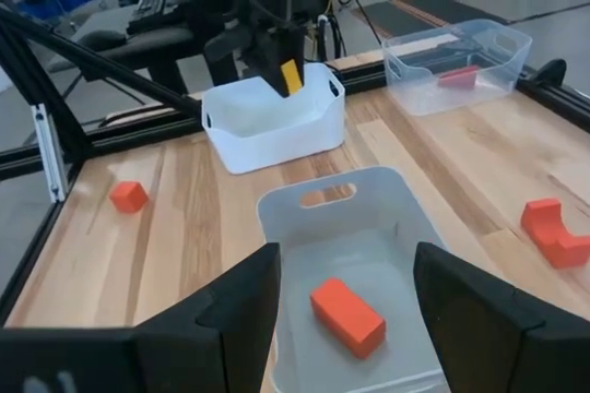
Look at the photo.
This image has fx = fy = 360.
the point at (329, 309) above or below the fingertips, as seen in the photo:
below
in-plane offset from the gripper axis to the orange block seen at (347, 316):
right: 0.6 inches; down: 5.1 inches
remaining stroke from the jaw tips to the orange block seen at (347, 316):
5.3 inches
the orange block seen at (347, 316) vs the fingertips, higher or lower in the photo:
lower
